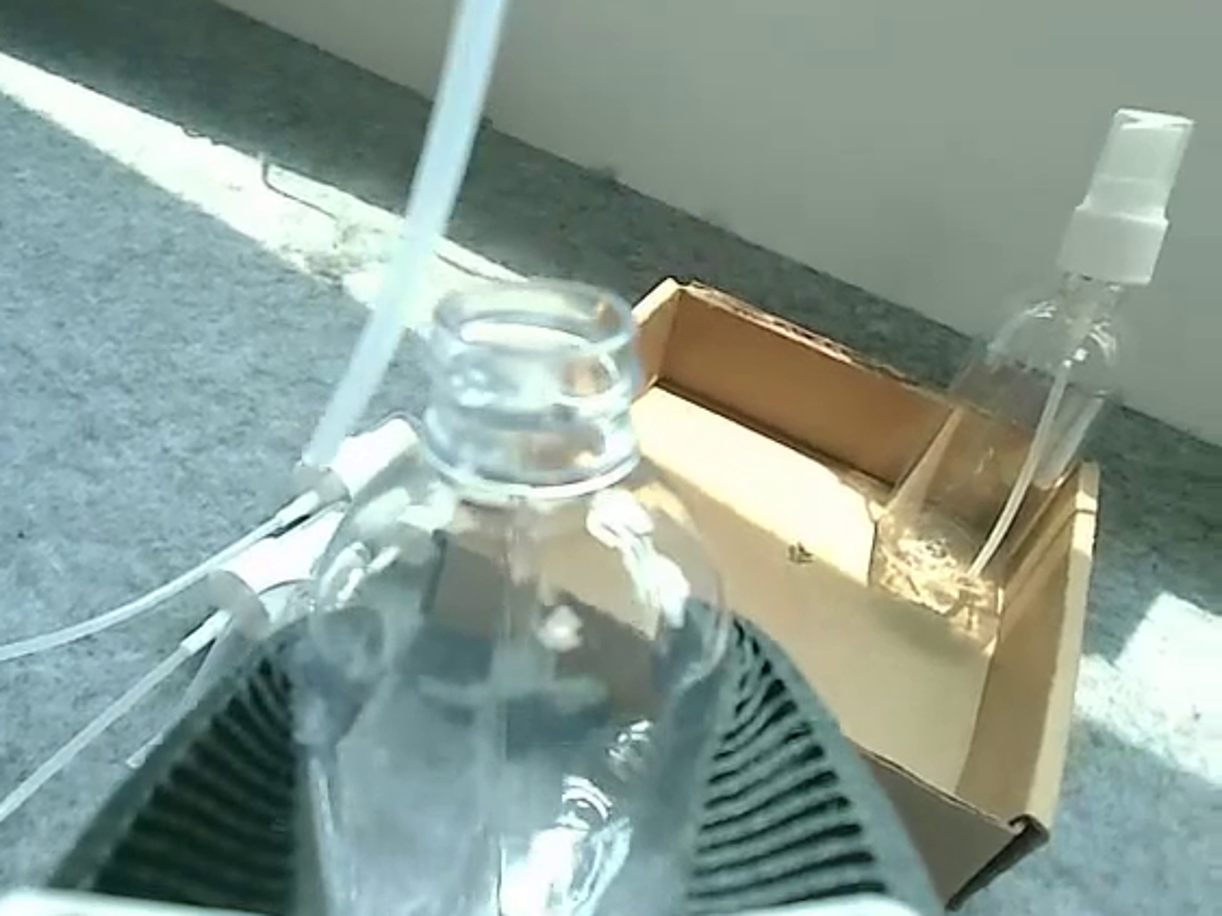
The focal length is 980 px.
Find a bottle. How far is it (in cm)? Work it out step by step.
Pixel: (1032, 389)
Edges: (921, 604), (1168, 116)
Size in the image = √((1168 - 921)² + (604 - 116)²) = 547 px
True size ≈ 15.1 cm
Distance from the camera = focal length × true size / size in the image = 980 × 15.1 / 547 = 27.1 cm
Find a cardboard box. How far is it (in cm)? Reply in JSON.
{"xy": [780, 433], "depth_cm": 35.7}
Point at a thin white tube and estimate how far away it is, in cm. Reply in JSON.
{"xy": [116, 713], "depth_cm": 23.0}
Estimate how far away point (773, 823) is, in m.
0.092
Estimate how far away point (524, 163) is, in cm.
50.0
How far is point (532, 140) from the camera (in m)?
0.520
